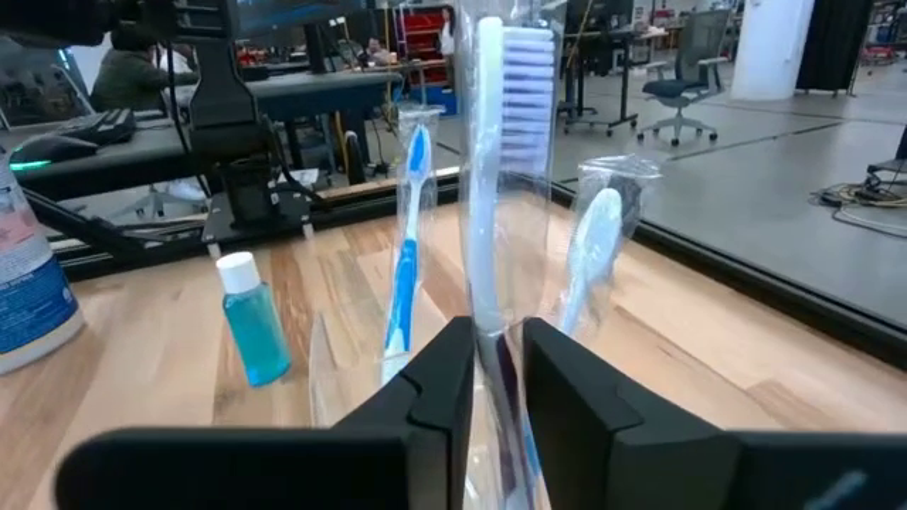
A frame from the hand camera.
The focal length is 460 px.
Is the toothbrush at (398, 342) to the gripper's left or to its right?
Left.

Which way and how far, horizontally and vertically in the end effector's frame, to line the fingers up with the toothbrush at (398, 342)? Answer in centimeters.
Left 3.9 cm; down 7.0 cm.

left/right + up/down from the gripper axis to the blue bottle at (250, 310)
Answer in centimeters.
Left 14.4 cm; down 8.3 cm.

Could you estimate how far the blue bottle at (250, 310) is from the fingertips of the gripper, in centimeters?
Roughly 23.9 cm.

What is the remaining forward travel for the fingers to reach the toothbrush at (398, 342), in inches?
Roughly 4.4 in.

